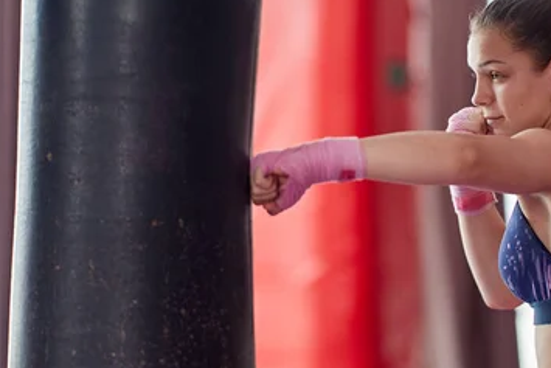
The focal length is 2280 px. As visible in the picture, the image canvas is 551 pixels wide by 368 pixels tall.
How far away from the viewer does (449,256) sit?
25.9 ft

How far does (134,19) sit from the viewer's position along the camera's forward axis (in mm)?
3013

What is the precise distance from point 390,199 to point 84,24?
4.35 meters

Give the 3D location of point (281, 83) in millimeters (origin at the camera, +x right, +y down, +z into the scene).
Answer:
(19, -314, 7101)

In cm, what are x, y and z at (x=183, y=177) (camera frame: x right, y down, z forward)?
(-12, -1, 302)

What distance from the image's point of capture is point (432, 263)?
7936mm

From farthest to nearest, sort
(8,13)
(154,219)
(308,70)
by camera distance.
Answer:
(308,70) → (8,13) → (154,219)

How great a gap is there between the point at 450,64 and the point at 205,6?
486 cm

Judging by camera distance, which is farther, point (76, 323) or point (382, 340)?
point (382, 340)

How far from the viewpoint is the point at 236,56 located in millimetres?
3131

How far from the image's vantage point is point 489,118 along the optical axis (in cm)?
342

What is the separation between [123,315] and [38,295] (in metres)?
0.13

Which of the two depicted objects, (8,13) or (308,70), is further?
(308,70)

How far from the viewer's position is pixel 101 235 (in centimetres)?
301

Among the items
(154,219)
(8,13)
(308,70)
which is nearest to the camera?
(154,219)

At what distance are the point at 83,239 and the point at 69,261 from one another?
0.12ft

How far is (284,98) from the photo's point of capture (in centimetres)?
710

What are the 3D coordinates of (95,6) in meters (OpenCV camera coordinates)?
(-0.24, -0.23, 3.02)

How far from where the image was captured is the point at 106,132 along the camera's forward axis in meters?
3.01

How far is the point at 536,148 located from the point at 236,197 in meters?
0.43

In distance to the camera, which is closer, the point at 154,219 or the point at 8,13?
the point at 154,219

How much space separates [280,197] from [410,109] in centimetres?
426

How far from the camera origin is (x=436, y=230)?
7.87m
